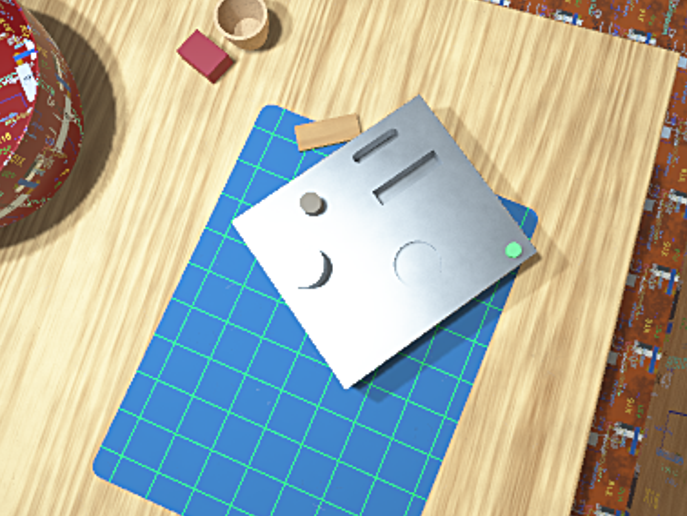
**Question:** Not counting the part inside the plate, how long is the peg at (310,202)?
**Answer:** 1.8 centimeters

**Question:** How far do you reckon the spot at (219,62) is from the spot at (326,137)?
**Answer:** 12.8 centimeters

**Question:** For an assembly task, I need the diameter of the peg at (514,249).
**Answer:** 1.3 centimeters

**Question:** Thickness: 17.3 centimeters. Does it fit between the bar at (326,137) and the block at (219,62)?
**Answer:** nope

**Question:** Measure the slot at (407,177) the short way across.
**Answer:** 1.6 centimeters

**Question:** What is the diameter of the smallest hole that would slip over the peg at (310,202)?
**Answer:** 1.9 centimeters

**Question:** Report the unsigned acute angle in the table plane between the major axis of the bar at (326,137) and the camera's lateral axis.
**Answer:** 12 degrees

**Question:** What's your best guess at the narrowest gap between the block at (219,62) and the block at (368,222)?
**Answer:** 14.3 centimeters

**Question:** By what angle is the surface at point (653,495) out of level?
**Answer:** 90 degrees

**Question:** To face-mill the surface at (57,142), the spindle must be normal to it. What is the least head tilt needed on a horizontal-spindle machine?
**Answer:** 7 degrees

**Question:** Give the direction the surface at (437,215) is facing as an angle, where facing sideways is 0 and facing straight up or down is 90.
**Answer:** 90 degrees

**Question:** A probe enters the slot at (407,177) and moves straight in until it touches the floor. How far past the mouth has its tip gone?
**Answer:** 2.0 centimeters

